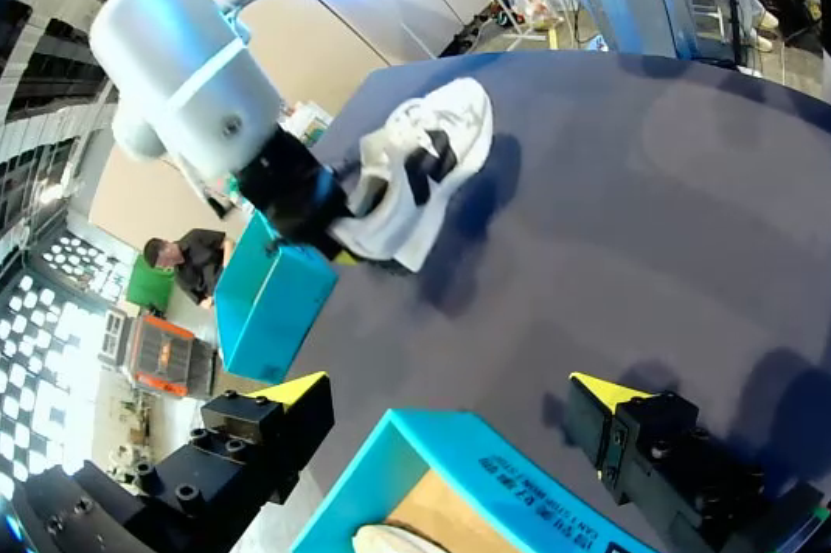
Measured point to point, the box near (x=272, y=294) and the shoe near (x=431, y=145) are 425 mm apart.
Of the shoe near (x=431, y=145) and the box near (x=272, y=294), the camera is farther from the box.
From the image, the width of the shoe near (x=431, y=145) is estimated at 130 mm.
